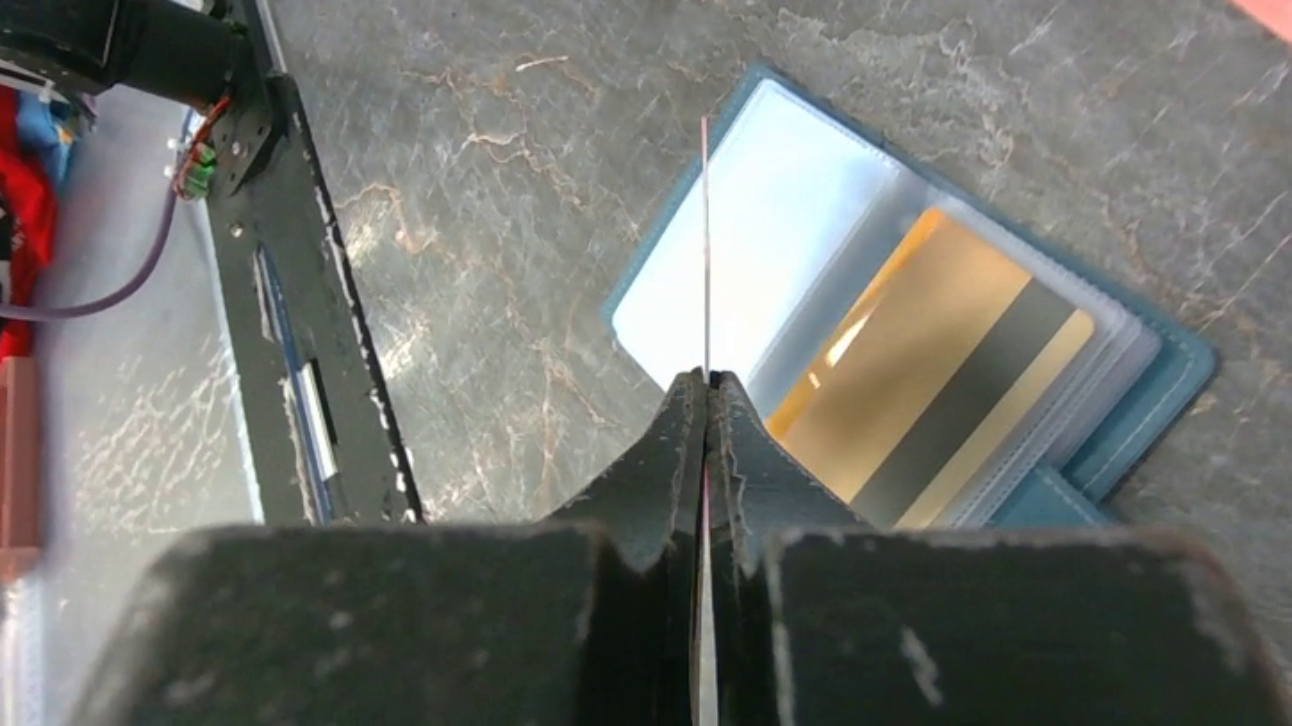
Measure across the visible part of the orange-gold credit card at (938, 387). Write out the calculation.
Actual size ≈ 5.2 cm
Endpoints: (846, 317), (1008, 440)
Size in the image = √((1008 − 846)² + (440 − 317)²) = 203 px
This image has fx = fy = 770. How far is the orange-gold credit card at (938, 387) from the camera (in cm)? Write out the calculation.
Distance = focal length × actual size ÷ size in the image = 770 × 5.2 ÷ 203 = 19.7 cm
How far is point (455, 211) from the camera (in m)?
0.352
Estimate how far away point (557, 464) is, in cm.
28.4
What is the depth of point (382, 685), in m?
0.029
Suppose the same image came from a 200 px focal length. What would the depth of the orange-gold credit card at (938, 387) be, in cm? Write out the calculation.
Distance = focal length × actual size ÷ size in the image = 200 × 5.2 ÷ 203 = 5.1 cm
